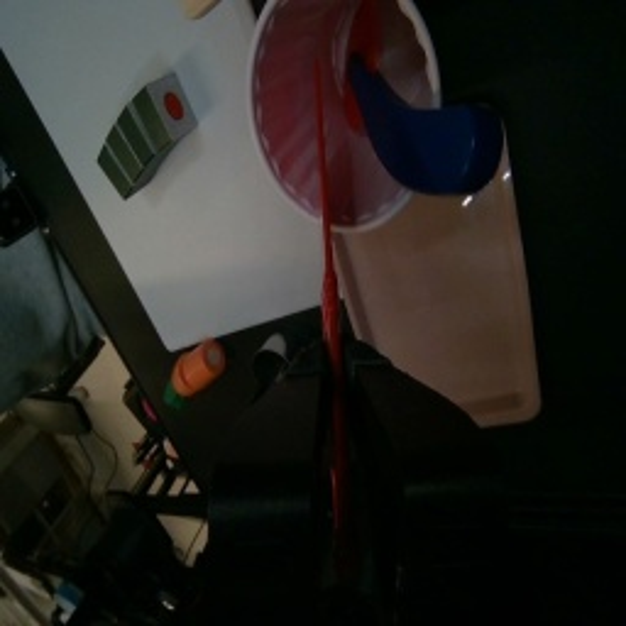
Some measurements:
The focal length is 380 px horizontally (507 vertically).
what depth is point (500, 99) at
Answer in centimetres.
~25.7 cm
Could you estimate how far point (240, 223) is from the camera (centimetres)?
~37.8 cm
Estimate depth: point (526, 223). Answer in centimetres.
~28.6 cm
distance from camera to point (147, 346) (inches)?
~20.7 in
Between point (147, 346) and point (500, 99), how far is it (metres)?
~0.468 m
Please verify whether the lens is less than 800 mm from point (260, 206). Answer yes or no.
yes
